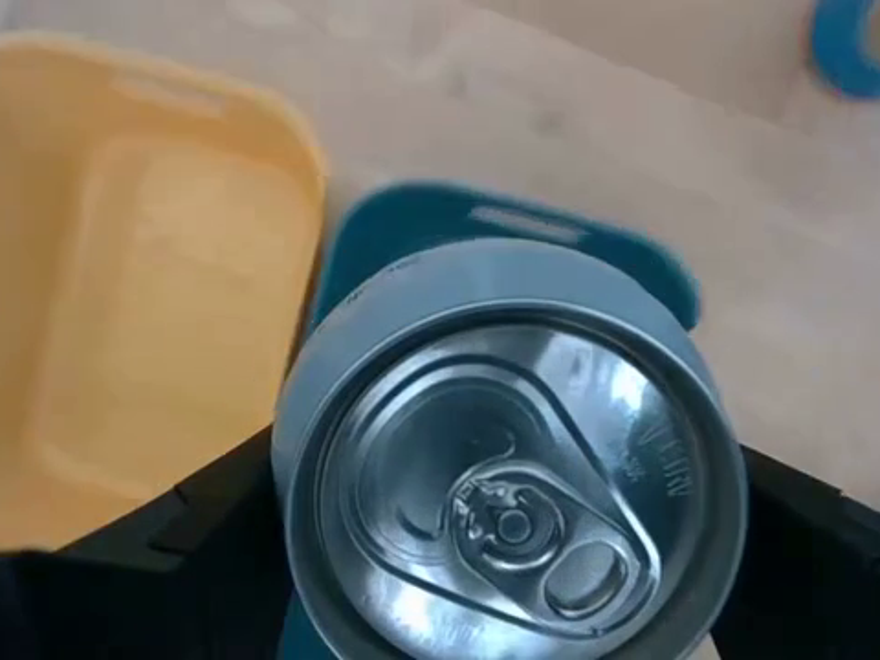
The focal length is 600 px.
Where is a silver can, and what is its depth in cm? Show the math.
Position in the image: (506, 451)
Edges: (273, 450), (737, 447)
Span in pixels = √((737 - 273)² + (450 - 447)²) = 464 px
Real span ≈ 6.2 cm
Distance = focal length · real span / span in pixels = 600 · 6.2 / 464 = 8.0 cm
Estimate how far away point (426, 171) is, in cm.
29.6
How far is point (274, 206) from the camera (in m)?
0.293
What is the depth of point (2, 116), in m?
0.230
